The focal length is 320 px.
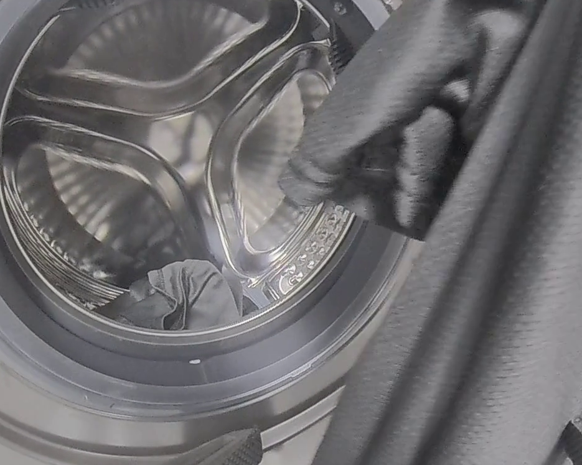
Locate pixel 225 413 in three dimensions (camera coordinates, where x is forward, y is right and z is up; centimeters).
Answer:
(25.1, -6.2, -14.5)

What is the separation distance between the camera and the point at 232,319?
1.276 ft

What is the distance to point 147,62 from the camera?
0.40 m

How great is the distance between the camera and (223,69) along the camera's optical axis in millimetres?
431

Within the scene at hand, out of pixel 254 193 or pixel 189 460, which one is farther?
pixel 254 193

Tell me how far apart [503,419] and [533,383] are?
1.1cm

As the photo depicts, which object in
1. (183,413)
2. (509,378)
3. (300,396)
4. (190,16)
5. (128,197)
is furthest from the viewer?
(128,197)

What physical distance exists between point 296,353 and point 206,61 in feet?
1.24

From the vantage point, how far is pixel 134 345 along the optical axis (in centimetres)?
27.0

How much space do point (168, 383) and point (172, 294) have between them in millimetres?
146

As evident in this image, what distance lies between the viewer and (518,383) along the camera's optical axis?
0.179 ft

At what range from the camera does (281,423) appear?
0.922ft

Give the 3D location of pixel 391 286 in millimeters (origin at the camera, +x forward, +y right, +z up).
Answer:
(283, 90, -50)

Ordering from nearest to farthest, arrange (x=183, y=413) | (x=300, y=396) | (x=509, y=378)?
(x=509, y=378) → (x=183, y=413) → (x=300, y=396)

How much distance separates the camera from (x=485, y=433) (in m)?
0.06

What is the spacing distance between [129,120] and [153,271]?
18.9 cm

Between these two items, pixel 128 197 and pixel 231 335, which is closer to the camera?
pixel 231 335

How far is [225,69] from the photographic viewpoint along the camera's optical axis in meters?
0.43

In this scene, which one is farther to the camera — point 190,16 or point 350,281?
point 190,16

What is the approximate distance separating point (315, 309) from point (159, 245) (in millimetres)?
322

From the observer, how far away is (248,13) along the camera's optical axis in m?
0.42

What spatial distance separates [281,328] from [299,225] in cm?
29.4

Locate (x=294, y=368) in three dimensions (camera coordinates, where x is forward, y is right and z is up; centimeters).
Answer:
(26.1, -0.2, -11.2)
